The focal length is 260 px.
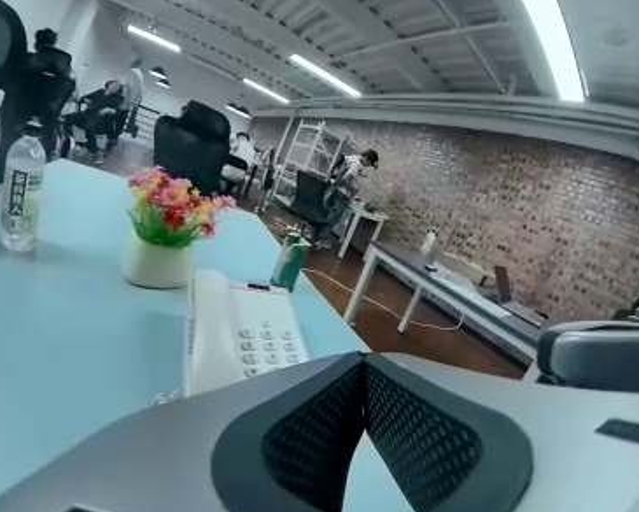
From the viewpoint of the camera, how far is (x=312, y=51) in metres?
3.589

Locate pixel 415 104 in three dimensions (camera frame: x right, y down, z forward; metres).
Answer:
(1.307, -2.134, 3.162)

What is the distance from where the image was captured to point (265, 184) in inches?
190.74

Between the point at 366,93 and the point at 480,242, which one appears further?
the point at 366,93

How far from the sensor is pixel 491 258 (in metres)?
2.591

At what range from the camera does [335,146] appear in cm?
509.7

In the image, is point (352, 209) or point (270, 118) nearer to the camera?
point (352, 209)

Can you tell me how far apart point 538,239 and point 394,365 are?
3.061 meters

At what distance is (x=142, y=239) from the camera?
0.404 metres

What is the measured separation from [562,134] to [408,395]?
10.656ft

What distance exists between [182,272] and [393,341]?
1.991 m

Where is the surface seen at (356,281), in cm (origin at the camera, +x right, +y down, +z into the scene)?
(42.3, 30.2, 307.5)

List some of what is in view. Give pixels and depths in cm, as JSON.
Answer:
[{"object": "telephone", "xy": [233, 337], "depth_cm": 31.8}]

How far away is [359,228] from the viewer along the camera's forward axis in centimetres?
425.9

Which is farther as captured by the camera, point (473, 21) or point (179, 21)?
point (179, 21)

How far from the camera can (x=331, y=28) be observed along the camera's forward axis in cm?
289.7

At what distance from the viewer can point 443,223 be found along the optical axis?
3.114 meters

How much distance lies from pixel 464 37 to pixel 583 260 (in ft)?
7.872
